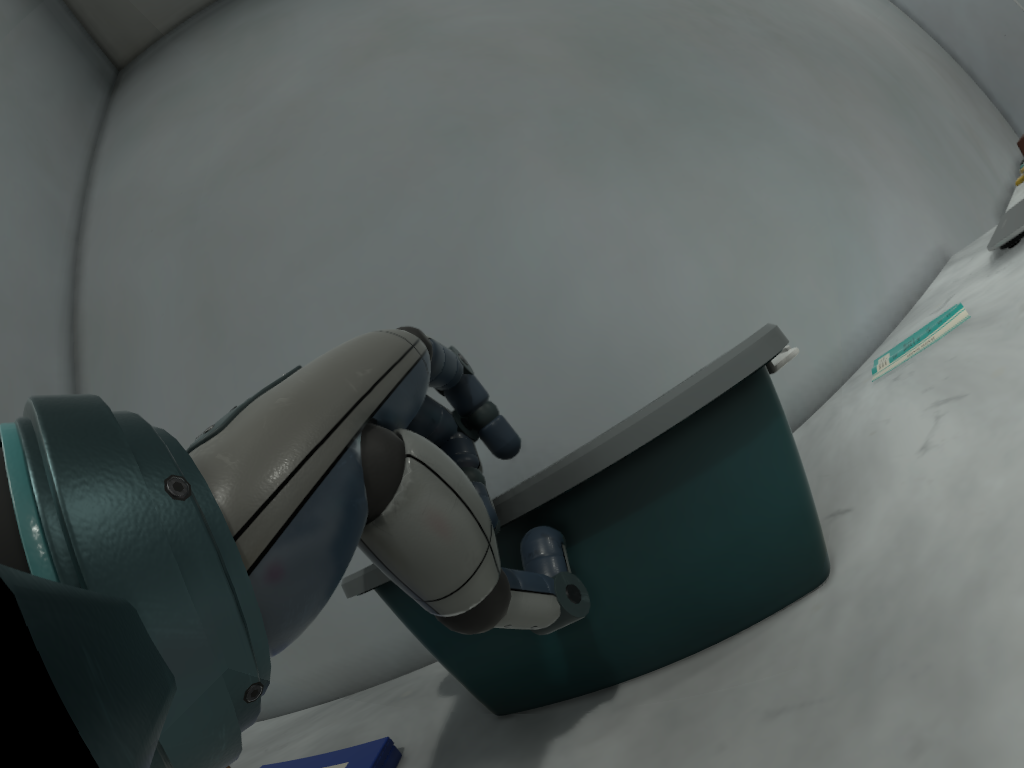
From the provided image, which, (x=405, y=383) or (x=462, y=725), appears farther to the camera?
(x=462, y=725)

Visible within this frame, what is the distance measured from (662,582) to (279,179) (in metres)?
0.589

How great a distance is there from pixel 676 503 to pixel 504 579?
0.242ft

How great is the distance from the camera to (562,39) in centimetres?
50.4

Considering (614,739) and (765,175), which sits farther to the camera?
(765,175)

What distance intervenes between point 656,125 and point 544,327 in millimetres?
329

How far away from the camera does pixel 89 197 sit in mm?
493

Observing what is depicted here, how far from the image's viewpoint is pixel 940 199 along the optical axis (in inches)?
17.29

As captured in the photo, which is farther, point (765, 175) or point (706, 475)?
point (765, 175)

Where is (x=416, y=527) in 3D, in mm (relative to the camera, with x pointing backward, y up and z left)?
(-79, -29, 19)

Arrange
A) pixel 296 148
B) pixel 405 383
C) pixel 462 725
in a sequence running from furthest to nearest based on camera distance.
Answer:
pixel 296 148
pixel 462 725
pixel 405 383

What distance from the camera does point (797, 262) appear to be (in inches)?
15.89

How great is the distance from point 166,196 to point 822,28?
4.764ft

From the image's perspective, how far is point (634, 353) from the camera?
0.383 m

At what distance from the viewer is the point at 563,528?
0.154m

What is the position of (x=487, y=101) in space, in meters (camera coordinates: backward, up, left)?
(-0.467, 0.372, 0.032)

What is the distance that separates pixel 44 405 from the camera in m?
0.030

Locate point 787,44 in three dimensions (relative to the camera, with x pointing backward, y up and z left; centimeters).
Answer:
(-52.7, 69.6, -56.5)

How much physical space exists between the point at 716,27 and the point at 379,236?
29.54 inches

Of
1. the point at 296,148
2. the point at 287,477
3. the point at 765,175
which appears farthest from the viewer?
the point at 296,148

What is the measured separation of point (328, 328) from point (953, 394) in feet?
1.706

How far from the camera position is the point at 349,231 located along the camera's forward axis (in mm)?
424

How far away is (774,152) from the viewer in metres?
0.445
